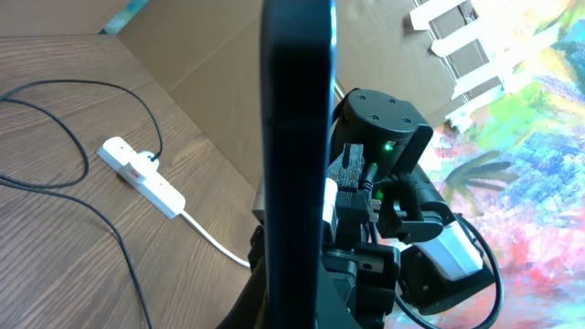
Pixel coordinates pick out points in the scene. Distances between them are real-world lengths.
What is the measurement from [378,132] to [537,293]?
1519 mm

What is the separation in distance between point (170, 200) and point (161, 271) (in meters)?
0.153

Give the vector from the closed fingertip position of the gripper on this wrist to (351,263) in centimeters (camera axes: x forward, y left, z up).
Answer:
(8.7, -3.7, -2.7)

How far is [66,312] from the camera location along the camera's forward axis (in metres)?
0.395

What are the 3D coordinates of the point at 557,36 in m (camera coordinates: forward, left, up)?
(0.853, -0.764, 0.375)

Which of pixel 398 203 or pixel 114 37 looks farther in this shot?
pixel 114 37

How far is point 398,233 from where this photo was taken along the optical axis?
10.51 inches

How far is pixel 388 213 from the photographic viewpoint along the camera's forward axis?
0.270 meters

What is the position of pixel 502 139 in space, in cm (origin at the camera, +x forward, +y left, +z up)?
(98.6, -69.9, 8.7)

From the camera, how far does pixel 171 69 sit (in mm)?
905

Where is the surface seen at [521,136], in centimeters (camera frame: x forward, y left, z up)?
(97.8, -75.9, 9.6)

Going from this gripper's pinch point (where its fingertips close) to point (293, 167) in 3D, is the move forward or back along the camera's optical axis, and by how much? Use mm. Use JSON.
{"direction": "back", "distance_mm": 46}

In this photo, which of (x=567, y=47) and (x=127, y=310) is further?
(x=567, y=47)

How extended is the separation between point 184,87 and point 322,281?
0.959 meters

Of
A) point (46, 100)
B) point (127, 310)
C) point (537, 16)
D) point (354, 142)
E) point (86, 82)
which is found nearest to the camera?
point (354, 142)

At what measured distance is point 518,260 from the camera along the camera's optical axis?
118.5 centimetres

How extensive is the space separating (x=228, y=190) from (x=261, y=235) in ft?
2.411

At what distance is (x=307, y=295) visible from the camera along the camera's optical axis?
0.205 ft

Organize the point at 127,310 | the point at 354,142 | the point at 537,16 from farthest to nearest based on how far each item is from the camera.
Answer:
the point at 537,16, the point at 127,310, the point at 354,142

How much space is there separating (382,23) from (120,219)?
2.700 ft

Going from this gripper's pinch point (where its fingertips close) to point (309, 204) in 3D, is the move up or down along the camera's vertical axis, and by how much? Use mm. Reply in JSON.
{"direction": "up", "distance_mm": 27}

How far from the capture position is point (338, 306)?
0.063 metres

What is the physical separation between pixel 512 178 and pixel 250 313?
1.258 m

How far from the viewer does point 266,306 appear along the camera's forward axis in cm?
6.7

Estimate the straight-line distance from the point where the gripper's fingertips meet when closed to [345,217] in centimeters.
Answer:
6.6

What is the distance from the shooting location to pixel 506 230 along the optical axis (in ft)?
3.719

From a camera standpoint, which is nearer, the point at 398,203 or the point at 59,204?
the point at 398,203
